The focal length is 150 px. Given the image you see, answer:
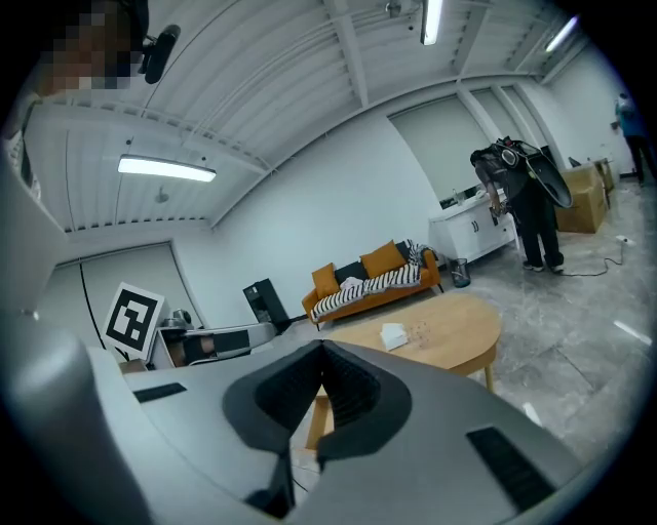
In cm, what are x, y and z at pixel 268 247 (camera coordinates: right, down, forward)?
(-104.1, -33.9, 277.1)

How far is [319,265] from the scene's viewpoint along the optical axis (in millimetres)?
2542

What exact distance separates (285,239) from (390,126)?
8.141 feet

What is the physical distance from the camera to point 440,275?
1894mm

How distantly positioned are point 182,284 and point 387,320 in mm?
3373

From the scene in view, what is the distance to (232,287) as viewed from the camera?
304.7cm

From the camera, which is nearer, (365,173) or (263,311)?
(365,173)

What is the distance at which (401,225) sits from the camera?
6.683 ft

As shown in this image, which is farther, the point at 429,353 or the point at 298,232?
the point at 298,232

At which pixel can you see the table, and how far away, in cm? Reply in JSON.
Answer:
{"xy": [452, 333], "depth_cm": 49.3}

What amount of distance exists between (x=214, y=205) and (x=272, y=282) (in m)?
1.981

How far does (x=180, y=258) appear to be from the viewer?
88.25 inches

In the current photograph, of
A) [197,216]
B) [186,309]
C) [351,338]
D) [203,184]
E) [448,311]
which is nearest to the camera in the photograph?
[448,311]

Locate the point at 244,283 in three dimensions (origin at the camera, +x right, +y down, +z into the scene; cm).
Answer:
(-172.4, 38.0, 313.6)

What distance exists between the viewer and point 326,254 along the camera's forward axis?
2.469 meters

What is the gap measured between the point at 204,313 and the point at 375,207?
11.043 feet

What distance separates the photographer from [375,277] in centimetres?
200.4

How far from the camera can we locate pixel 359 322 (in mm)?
1857
